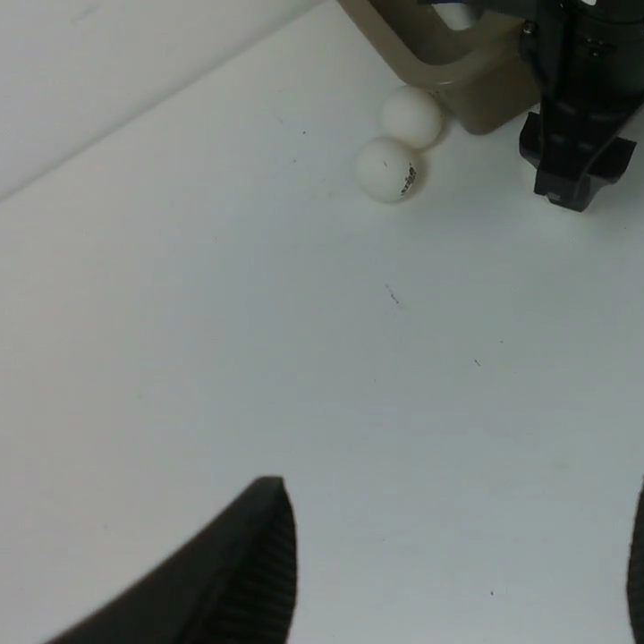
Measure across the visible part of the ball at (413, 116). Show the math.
Physical span: about 3.9 cm
Edges: (384, 102), (440, 130)
Apparent span = sqrt((440 - 384)^2 + (130 - 102)^2) = 63 px
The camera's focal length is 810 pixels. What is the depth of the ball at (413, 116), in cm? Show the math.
Depth = focal length * physical span / apparent span = 810 * 3.9 / 63 = 50.1 cm
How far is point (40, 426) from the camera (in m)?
0.502
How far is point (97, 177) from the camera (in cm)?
58.7
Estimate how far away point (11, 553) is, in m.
0.468
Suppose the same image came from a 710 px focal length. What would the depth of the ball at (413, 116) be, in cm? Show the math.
Depth = focal length * physical span / apparent span = 710 * 3.9 / 63 = 44.0 cm
